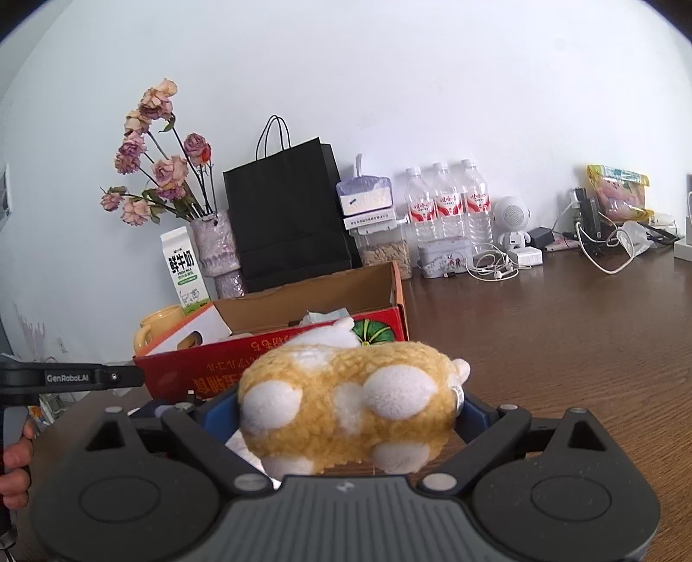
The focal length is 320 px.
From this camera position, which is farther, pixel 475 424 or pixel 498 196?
pixel 498 196

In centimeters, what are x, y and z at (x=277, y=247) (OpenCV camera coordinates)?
(-15.3, -14.1, 69.0)

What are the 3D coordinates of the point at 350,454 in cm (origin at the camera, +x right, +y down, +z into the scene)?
(0.1, 4.9, 10.3)

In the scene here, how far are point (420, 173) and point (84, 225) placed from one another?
121.4 cm

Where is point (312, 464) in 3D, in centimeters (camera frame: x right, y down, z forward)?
(-1.2, 5.2, 10.1)

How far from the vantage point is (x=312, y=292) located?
520 millimetres

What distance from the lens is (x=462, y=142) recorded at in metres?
0.631

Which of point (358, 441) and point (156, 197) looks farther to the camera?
point (156, 197)

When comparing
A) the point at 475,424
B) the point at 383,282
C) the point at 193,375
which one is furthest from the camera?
the point at 383,282

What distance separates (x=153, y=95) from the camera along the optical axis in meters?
0.417

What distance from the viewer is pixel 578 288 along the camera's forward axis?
392 millimetres

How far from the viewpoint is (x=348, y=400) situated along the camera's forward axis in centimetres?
10.3

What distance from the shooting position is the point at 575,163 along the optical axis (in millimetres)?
580

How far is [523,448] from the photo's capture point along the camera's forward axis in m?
0.075

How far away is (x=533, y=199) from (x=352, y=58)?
55.4cm

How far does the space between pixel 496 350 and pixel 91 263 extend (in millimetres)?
1356

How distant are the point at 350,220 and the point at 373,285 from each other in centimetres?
16.3

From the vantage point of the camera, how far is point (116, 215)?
86.7cm

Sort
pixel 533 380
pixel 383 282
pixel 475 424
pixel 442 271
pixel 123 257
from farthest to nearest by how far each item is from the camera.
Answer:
1. pixel 123 257
2. pixel 442 271
3. pixel 383 282
4. pixel 533 380
5. pixel 475 424

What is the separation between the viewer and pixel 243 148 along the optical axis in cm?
72.5

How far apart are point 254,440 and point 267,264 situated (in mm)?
640

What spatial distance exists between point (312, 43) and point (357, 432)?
0.873 m
